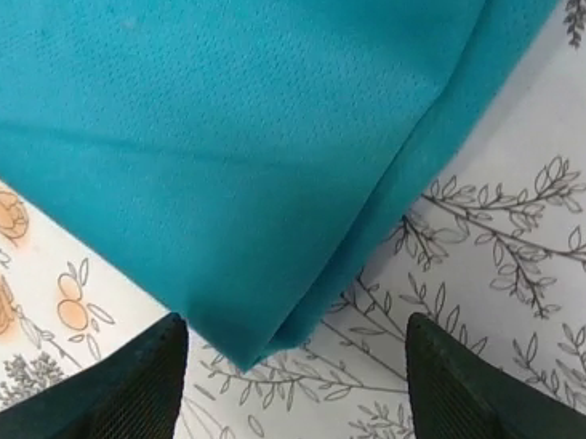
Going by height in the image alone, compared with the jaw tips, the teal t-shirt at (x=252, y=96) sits higher.
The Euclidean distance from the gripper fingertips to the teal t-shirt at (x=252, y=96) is 0.054 meters.
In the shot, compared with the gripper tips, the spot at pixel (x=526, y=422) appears lower.
